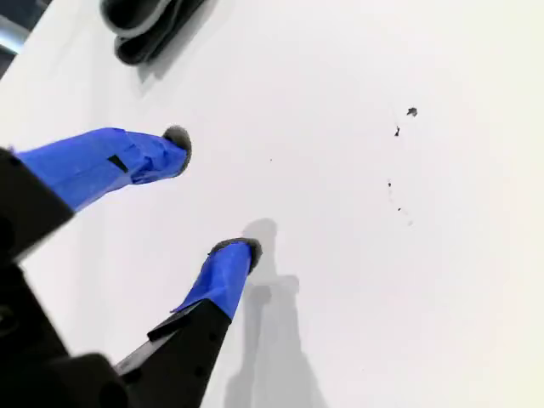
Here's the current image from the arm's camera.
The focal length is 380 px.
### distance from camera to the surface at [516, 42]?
0.121 meters

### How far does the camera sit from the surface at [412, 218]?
0.128 meters

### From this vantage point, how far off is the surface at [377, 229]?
0.134 meters

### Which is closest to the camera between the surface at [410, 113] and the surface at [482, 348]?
The surface at [482, 348]

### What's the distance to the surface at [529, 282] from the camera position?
0.104 meters

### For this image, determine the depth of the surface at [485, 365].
0.106 meters

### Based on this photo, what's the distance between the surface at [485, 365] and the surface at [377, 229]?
0.050 meters

